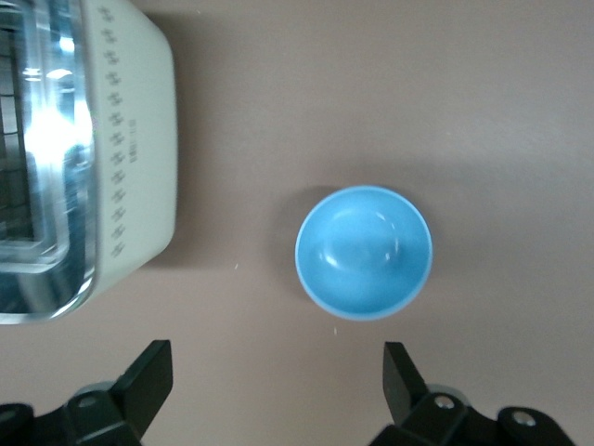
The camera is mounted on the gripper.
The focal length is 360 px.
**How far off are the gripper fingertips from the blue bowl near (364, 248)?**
~244 millimetres

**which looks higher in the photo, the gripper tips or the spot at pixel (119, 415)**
the gripper tips

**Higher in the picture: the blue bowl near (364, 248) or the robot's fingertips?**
the blue bowl near (364, 248)

